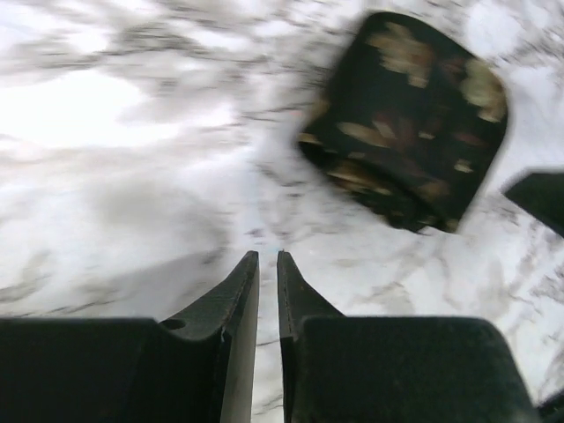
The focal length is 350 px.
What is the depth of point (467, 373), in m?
0.03
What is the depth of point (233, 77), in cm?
17.4
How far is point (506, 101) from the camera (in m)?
0.16
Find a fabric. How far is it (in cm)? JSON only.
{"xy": [404, 129], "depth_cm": 14.7}
